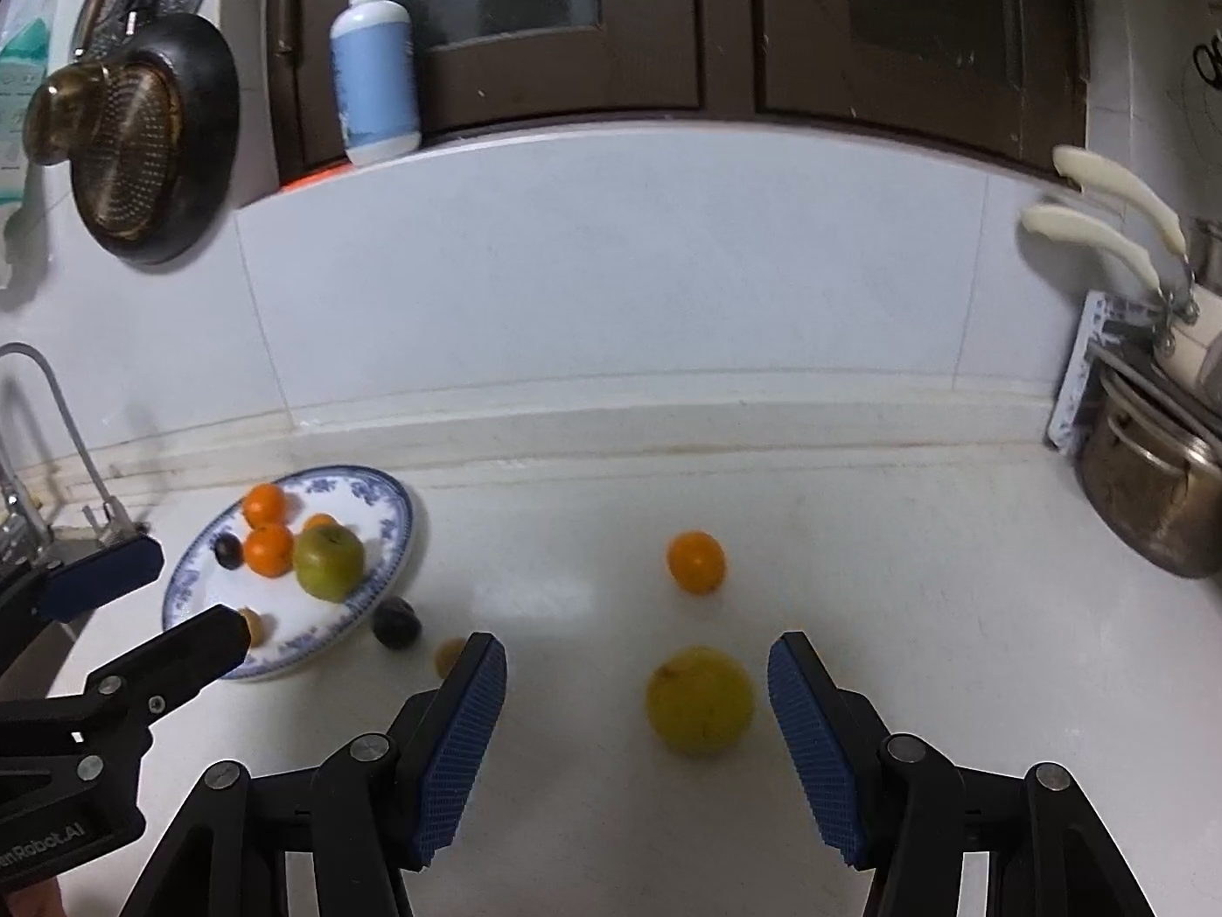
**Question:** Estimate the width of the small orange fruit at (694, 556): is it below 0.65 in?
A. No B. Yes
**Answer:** A

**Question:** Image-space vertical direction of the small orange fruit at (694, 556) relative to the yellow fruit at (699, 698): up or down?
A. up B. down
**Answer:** A

